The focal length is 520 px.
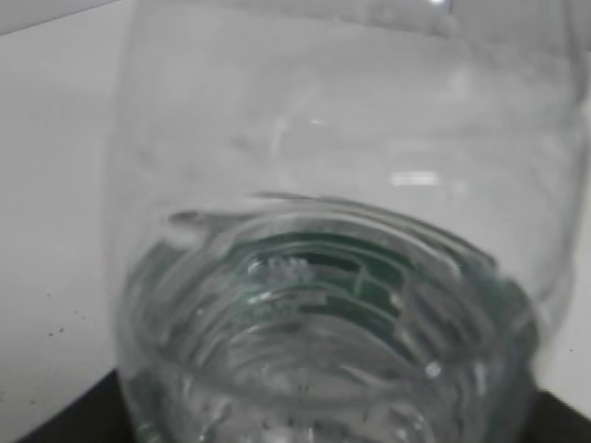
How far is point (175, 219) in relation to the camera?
0.246 m

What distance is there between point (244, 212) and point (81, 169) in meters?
0.099

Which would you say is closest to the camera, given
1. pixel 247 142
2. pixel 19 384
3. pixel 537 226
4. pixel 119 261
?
pixel 19 384

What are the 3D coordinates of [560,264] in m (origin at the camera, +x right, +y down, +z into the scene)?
(0.125, 0.020, 0.247)

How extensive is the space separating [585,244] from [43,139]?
0.991 feet

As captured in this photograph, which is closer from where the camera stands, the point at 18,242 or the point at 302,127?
the point at 18,242

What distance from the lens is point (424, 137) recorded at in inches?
13.45

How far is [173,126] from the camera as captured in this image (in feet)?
1.081

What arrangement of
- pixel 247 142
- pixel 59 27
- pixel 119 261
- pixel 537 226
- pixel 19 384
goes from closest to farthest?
pixel 19 384, pixel 119 261, pixel 537 226, pixel 247 142, pixel 59 27

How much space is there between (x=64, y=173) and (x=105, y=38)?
0.809ft

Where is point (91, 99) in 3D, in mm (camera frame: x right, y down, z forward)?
(-142, -85, 360)

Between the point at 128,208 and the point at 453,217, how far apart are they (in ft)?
0.539

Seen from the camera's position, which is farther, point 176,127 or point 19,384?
point 176,127

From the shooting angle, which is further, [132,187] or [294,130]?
[294,130]

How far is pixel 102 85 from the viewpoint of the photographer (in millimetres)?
383

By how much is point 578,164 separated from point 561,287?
13.0 cm

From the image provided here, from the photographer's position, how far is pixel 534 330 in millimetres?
207

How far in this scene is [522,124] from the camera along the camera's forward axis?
14.33 inches

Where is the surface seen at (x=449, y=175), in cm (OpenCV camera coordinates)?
(9.0, -2.7, 30.5)

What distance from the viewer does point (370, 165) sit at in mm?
307

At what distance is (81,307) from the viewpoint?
0.660 feet

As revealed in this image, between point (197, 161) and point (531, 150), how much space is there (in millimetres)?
212

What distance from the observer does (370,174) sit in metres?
0.297
